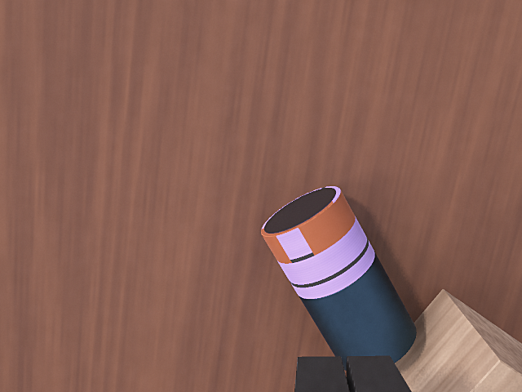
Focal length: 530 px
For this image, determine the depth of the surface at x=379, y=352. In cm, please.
14.8 cm
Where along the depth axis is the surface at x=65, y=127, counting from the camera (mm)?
157 mm
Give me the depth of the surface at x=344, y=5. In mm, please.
149 mm
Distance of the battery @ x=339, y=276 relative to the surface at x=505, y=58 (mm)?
80 mm
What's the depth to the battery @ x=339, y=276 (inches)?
5.6 in
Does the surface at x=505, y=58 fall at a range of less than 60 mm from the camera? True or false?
false
